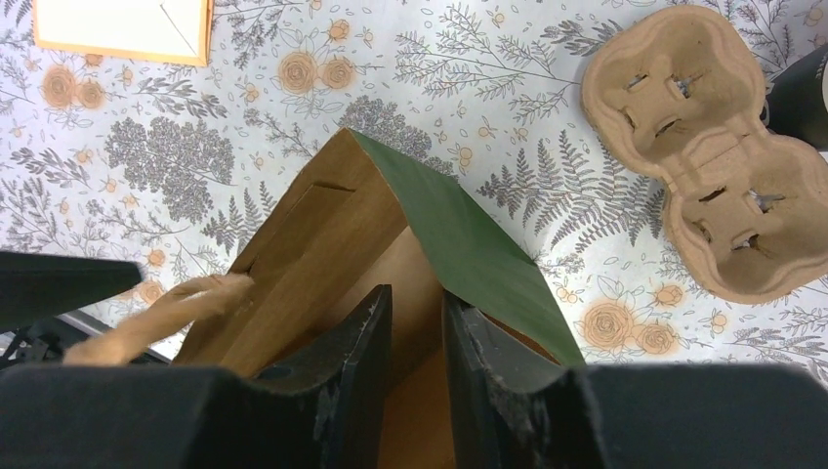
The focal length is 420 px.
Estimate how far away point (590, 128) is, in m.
0.36
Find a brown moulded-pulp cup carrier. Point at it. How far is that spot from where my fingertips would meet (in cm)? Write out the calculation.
Where the fingertips would meet: at (415, 291), depth ≈ 14.9 cm
Brown moulded-pulp cup carrier: at (674, 80), depth ≈ 33.3 cm
Forward = object depth - fingertip depth = 33.3 - 14.9 = 18.4 cm
Right of the fingertips ≈ 20.5 cm
Down from the fingertips ≈ -14.5 cm
Total distance = √(forward² + right² + down²) = √(18.4² + 20.5² + (-14.5)²) = 31.1 cm
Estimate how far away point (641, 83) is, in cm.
33.2
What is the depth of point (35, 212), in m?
0.48
